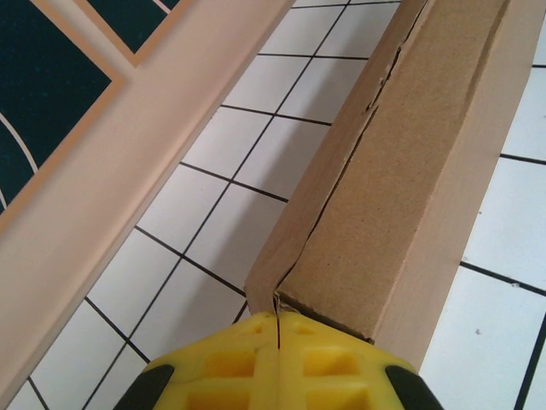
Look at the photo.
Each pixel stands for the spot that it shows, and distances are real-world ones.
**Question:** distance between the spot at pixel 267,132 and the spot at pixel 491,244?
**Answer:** 256 mm.

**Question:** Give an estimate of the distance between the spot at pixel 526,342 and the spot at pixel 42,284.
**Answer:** 468 mm.

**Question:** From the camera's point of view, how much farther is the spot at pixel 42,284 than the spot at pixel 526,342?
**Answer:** 184 mm.

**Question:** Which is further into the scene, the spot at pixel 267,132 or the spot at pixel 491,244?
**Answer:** The spot at pixel 267,132.

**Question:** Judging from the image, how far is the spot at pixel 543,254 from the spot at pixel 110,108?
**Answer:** 438 mm.

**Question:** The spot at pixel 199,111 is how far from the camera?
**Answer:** 482 mm.

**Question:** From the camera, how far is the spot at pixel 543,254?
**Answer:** 228 mm.

